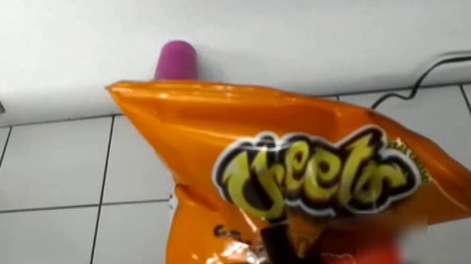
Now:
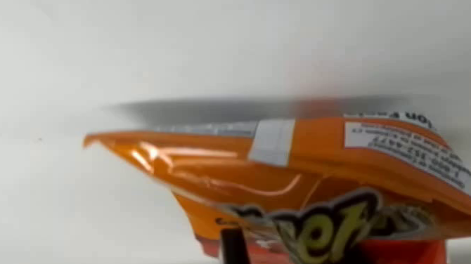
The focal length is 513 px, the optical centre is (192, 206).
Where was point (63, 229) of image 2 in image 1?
out of view
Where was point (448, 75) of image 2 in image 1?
out of view
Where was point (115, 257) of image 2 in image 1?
out of view
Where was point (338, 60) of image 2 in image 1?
out of view
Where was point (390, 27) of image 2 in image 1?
out of view
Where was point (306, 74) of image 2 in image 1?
out of view
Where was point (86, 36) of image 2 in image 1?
out of view
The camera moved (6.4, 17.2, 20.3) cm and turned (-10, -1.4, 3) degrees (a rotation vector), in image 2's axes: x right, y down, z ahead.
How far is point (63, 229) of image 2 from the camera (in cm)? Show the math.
Match in image 1: out of view, so can't triangulate
Depth: about 26.0 cm
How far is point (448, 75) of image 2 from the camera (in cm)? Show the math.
Match in image 1: out of view, so can't triangulate
Depth: about 15.6 cm
